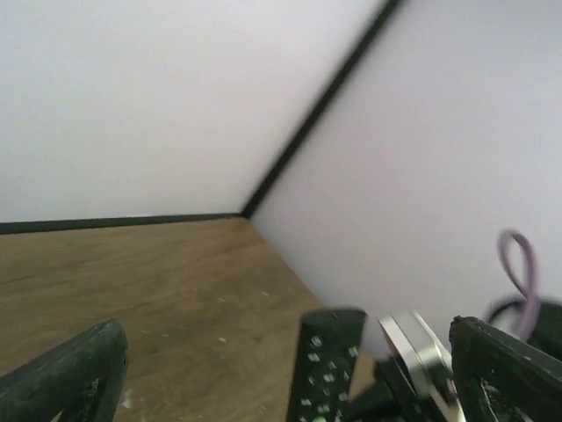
Estimate the camera's range to the spot at pixel column 493, row 146. Answer in cm.
Answer:
Approximately 67 centimeters.
Estimate the camera's range to the spot at pixel column 113, row 353. Answer in cm.
Answer:
Approximately 9 centimeters.
Estimate the camera's range to the spot at pixel column 546, row 90. Answer in cm.
Answer:
Approximately 62 centimeters.
